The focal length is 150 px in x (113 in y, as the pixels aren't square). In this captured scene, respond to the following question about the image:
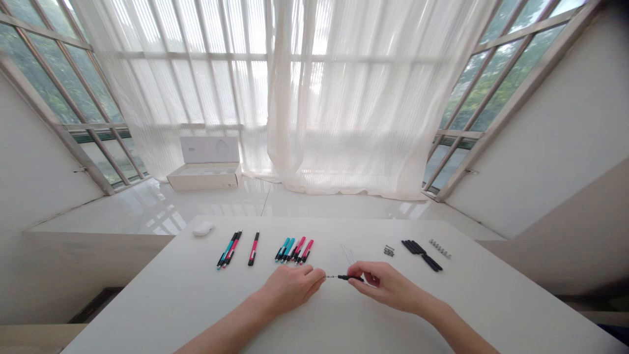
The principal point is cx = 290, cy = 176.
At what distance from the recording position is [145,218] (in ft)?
3.463

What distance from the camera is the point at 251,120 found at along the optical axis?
2.898 ft

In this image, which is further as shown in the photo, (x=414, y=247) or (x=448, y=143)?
(x=448, y=143)

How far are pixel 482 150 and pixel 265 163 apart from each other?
1055 mm

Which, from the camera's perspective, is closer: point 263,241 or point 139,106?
point 263,241

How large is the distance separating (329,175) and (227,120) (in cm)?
76.2

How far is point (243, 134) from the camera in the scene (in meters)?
0.966

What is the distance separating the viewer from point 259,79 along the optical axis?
796 mm

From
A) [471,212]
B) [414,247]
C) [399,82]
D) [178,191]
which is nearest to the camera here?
[414,247]

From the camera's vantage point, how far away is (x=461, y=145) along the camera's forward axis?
2.341 ft

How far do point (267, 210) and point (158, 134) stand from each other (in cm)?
104.9

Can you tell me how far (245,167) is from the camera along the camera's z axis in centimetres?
110.3

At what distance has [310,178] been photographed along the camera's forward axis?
93.8cm

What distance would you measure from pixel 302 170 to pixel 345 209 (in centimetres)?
55.4

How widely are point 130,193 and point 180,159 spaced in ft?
1.248

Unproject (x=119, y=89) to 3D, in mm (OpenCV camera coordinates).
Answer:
(-841, -567, 754)

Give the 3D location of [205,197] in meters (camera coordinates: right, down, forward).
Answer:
(-0.744, 0.243, 1.346)

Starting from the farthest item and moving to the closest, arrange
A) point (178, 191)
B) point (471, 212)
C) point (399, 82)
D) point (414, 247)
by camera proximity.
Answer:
point (178, 191)
point (399, 82)
point (471, 212)
point (414, 247)

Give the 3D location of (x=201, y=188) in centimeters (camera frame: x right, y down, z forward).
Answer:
(-53.5, 9.8, 91.6)

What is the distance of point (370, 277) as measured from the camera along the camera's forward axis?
31.9 centimetres

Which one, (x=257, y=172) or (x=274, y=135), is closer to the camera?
(x=274, y=135)

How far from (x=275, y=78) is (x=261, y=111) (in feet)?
0.715

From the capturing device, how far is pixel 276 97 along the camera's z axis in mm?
760
